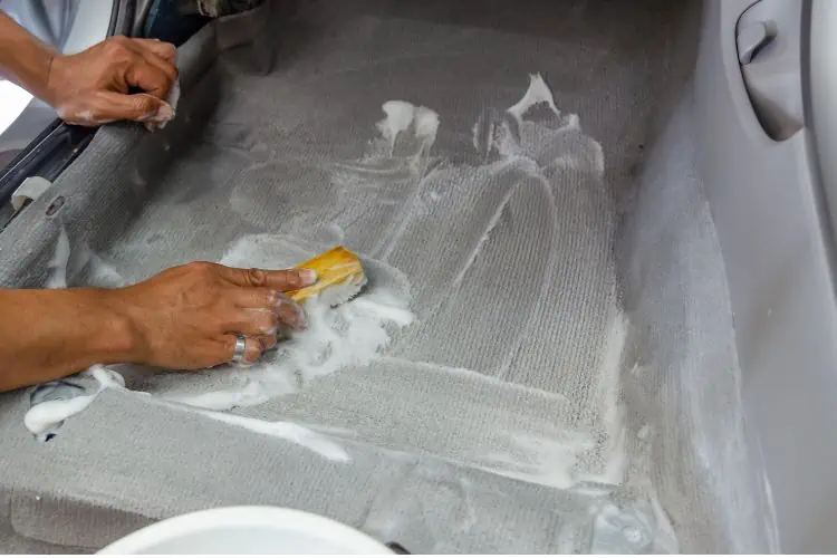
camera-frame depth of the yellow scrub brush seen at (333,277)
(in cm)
118.9 cm or so.
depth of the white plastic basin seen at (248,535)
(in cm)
81.4 cm or so.
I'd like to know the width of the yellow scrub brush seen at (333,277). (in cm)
roughly 5.6 cm
